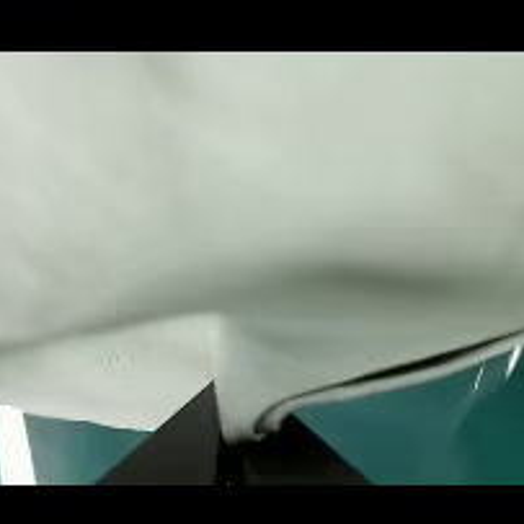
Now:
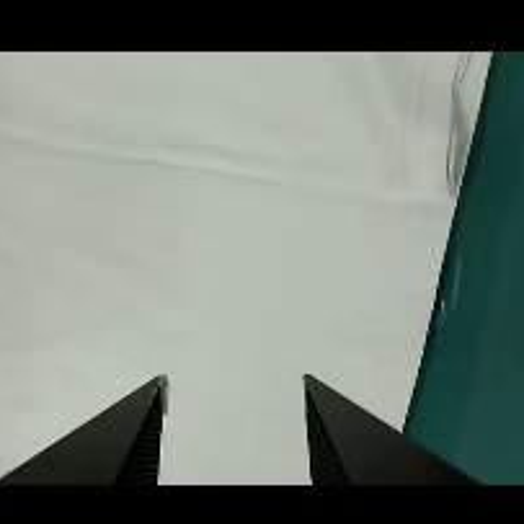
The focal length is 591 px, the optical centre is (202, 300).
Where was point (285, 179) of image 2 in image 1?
out of view
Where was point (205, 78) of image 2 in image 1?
out of view
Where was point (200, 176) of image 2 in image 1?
out of view
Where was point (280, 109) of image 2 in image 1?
out of view
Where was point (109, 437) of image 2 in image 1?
on the gripper
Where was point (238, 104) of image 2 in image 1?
out of view
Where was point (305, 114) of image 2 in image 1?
out of view
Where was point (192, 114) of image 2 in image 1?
out of view
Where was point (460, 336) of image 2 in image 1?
out of view
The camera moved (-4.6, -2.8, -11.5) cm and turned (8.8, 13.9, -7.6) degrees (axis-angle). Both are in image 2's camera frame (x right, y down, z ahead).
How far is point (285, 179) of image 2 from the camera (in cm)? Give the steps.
In image 1: out of view, so can't triangulate
Depth ~ 31.9 cm
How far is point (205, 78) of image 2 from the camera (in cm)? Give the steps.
In image 1: out of view, so can't triangulate
Depth ~ 31.7 cm
